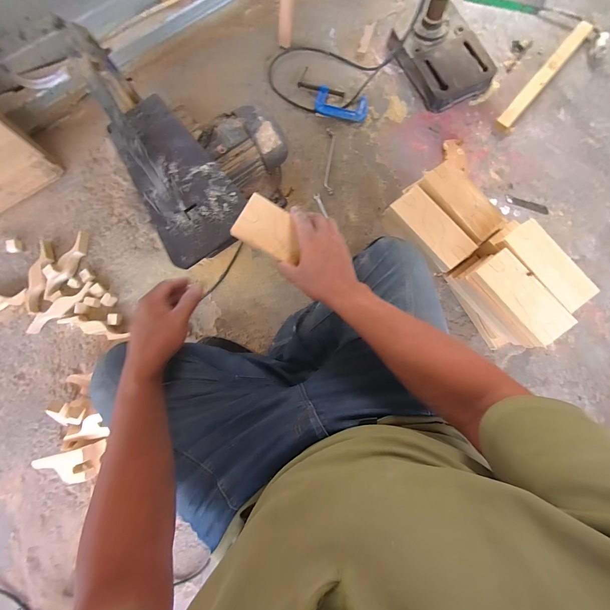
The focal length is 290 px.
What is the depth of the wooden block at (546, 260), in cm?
53.7
